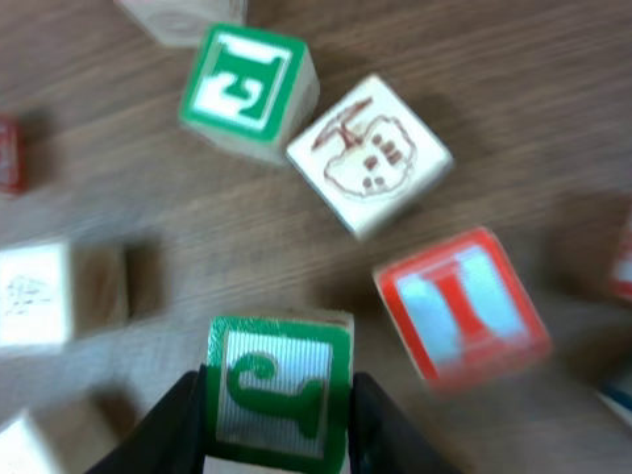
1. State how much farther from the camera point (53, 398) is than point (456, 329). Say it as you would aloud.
five centimetres
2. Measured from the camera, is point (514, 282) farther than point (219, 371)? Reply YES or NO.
YES
